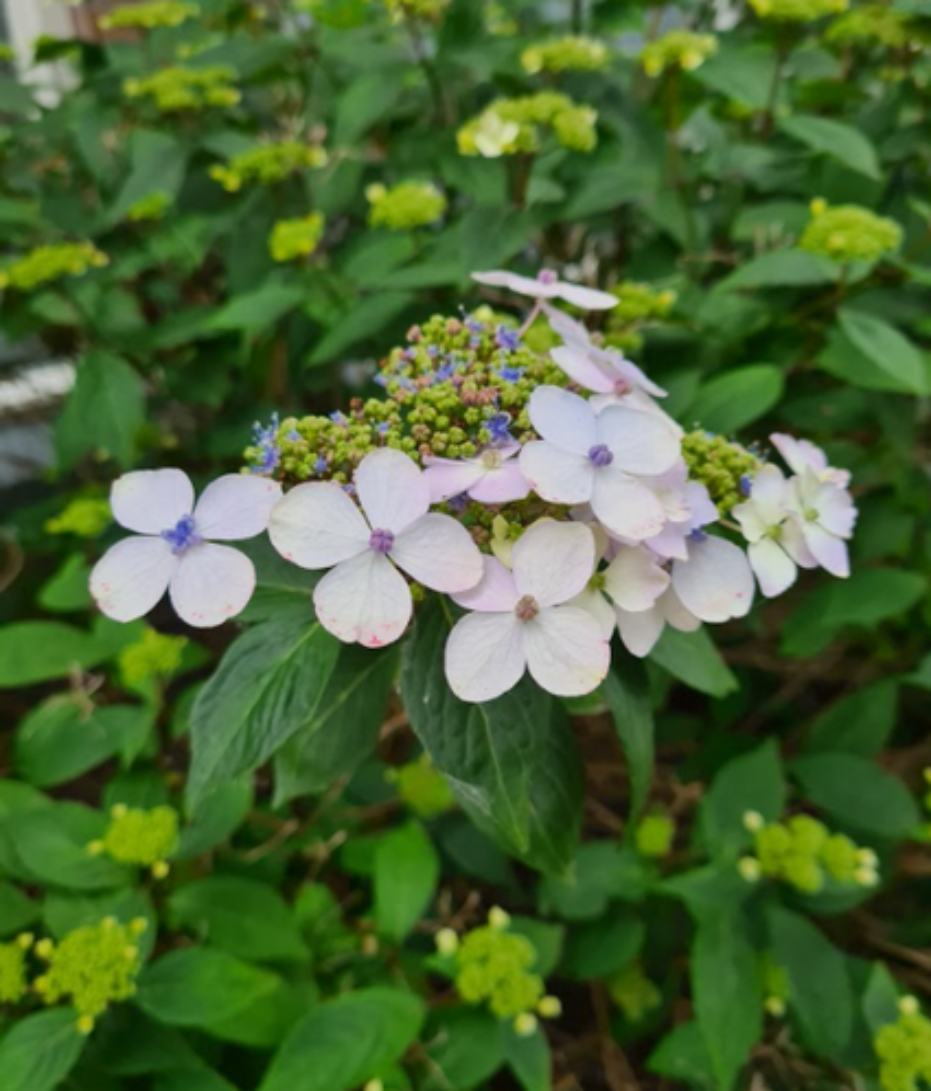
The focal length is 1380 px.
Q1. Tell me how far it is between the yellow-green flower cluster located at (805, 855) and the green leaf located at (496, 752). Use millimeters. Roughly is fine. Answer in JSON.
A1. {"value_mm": 125}

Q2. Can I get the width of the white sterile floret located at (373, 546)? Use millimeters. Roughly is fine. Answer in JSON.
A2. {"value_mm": 35}

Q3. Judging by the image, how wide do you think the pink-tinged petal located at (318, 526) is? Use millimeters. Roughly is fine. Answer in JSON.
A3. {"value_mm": 16}

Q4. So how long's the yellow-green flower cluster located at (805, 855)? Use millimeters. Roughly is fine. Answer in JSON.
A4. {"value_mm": 30}

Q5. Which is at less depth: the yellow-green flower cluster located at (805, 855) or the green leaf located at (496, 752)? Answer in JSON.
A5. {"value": "green leaf"}

